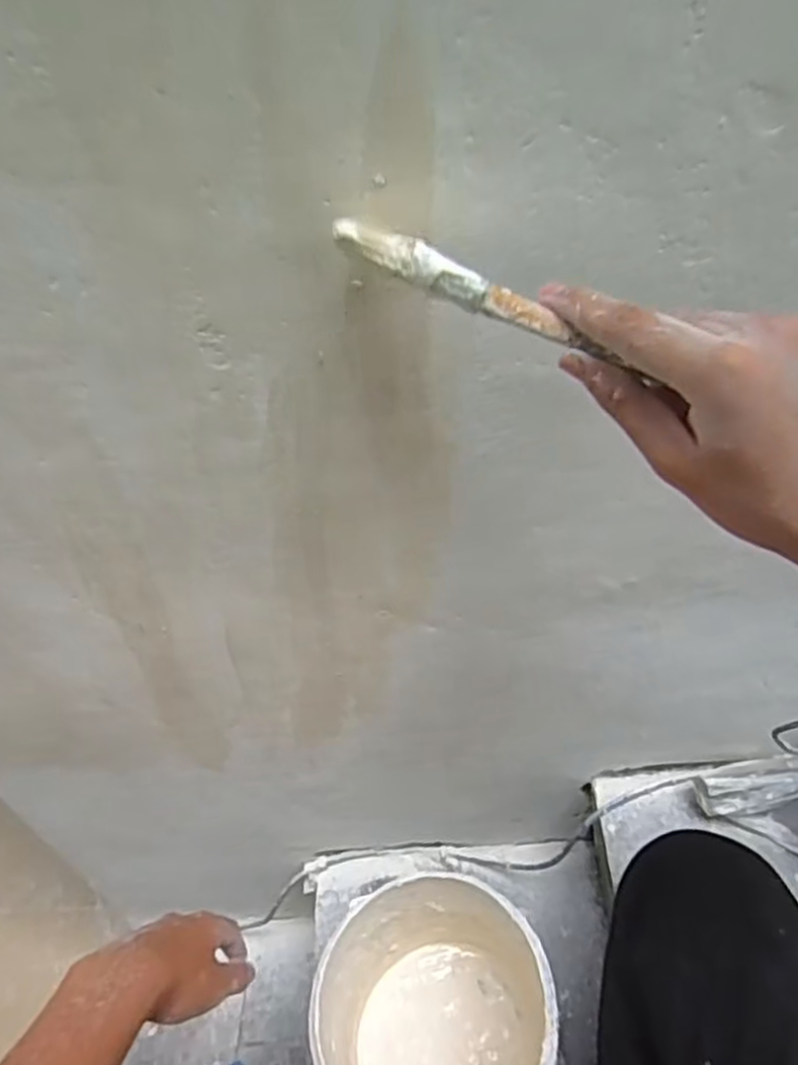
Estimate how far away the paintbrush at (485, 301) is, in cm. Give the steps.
Opposite edges: (338, 219), (648, 387)
Physical size across the view ≈ 14.3 cm
Size in the image = √((648 - 338)² + (387 - 219)²) = 353 px
Focal length ≈ 730 px
Depth = focal length × physical size / size in the image = 730 × 14.3 / 353 = 29.6 cm
